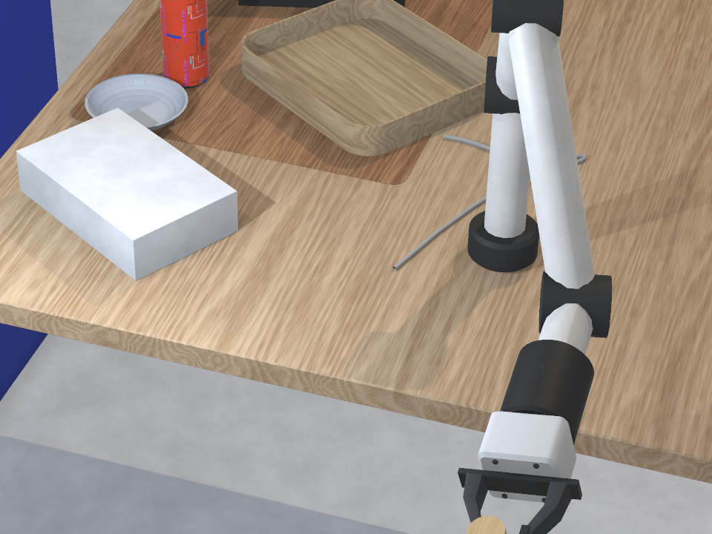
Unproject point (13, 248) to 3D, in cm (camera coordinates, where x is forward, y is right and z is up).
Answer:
(189.4, -34.8, 1.9)

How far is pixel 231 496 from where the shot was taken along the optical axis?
2701 millimetres

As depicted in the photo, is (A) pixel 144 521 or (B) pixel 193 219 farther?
(A) pixel 144 521

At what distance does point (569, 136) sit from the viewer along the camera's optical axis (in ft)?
5.241

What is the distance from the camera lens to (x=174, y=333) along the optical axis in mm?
1791

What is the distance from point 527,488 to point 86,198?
24.03 inches

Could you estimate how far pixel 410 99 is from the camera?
2126mm

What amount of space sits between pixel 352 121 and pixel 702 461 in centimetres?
62.3

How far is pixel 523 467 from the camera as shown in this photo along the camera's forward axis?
148.9cm

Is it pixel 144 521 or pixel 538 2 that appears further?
pixel 144 521

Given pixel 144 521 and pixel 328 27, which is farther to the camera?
pixel 144 521

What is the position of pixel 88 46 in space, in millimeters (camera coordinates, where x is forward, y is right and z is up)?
(3697, -530, 438)

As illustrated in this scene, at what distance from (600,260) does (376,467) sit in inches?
36.85

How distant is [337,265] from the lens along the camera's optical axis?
188.1cm

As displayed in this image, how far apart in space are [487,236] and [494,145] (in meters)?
0.104

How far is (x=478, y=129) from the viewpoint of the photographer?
2.086m

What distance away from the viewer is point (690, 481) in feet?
9.006
